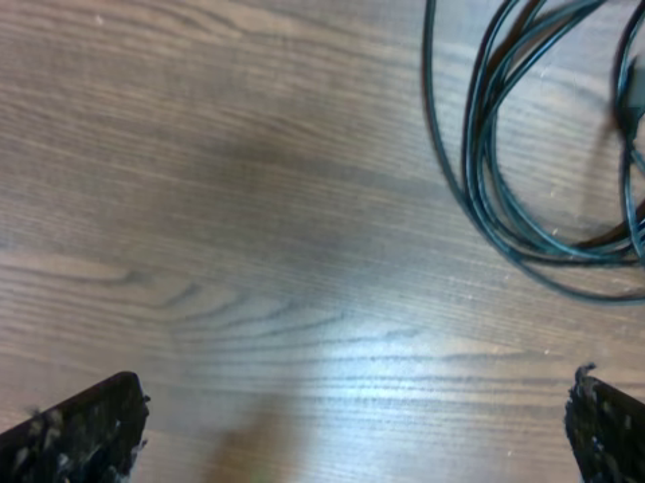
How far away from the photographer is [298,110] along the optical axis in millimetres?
240

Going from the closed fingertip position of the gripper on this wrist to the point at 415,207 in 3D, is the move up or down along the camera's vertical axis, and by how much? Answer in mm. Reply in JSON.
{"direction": "up", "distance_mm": 54}

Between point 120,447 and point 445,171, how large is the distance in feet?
0.658

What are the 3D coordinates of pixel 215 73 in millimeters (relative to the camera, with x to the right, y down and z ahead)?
(-57, -90, 239)

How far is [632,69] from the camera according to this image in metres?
0.212

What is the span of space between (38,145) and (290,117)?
148mm

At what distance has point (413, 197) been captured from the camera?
0.247 metres

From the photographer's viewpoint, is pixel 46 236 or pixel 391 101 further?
pixel 46 236

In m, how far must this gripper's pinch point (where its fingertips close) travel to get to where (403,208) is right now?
0.168

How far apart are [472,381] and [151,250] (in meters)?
0.222

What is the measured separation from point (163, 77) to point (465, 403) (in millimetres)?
273

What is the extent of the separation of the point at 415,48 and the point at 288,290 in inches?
6.17

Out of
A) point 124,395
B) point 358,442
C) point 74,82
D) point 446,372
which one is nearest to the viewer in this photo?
point 124,395

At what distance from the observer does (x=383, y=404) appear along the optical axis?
0.293 m

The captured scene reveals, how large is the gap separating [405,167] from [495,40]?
0.079 m

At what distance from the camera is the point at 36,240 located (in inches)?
11.13

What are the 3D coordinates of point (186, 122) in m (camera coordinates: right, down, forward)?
(-0.075, -0.066, 0.249)

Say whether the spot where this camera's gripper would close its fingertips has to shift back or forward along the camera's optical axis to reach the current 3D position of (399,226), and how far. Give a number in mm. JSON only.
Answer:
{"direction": "forward", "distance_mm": 158}

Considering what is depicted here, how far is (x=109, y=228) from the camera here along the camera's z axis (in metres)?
0.275

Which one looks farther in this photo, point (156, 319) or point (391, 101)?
point (156, 319)

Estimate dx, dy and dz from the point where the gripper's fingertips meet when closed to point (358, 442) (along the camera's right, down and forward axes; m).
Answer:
(0.018, 0.108, 0.211)

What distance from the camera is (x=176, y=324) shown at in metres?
0.291

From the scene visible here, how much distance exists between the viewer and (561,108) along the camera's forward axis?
8.76 inches

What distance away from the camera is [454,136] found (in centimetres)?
23.4

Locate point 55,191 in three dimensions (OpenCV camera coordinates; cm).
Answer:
(-15.7, -3.0, 27.1)

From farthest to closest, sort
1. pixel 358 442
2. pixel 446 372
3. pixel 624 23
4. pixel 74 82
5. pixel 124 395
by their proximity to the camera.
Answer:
pixel 358 442 → pixel 446 372 → pixel 74 82 → pixel 624 23 → pixel 124 395

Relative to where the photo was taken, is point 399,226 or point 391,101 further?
point 399,226
